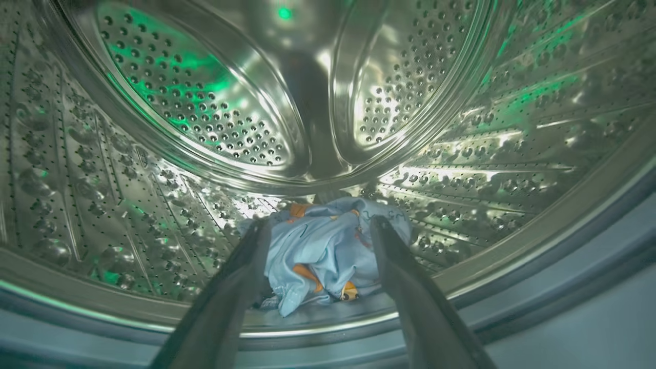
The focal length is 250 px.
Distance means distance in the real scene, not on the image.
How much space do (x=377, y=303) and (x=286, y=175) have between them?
251mm

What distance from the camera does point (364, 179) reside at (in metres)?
0.404

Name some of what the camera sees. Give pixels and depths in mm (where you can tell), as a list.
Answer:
- steel drum (154, 154)
- light-blue garment (323, 256): 197 mm

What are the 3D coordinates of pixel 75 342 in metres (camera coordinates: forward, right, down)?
(0.112, -0.119, 0.079)

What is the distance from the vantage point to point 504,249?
0.519 ft

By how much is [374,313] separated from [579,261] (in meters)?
0.122

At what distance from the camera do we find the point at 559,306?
0.387 feet

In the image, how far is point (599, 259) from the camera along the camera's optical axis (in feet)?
0.374

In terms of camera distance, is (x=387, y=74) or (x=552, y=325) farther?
(x=387, y=74)

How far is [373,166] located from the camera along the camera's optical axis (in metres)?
0.402

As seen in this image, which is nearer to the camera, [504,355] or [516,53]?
[504,355]

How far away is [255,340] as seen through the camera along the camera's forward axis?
161mm

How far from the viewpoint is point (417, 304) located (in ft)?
0.223

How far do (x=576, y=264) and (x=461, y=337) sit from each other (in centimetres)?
11.5

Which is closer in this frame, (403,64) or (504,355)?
(504,355)

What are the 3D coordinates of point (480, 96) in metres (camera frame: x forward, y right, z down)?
(0.307, 0.191, -0.101)

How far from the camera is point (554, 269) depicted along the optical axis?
12.7cm

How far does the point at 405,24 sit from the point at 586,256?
28.5cm
